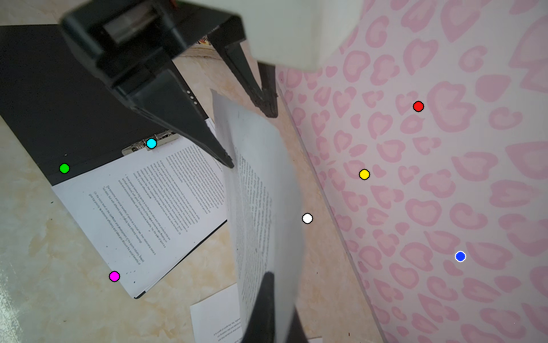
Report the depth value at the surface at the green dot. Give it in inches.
12.4 inches
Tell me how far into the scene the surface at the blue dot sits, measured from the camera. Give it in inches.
17.5 inches
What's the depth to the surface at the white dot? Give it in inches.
22.8 inches
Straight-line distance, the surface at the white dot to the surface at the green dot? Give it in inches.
21.1 inches
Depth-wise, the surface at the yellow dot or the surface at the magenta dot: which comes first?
the surface at the magenta dot
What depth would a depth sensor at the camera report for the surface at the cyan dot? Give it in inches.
15.5 inches
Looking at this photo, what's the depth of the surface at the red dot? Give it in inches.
17.2 inches
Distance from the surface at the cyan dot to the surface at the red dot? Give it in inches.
23.1 inches
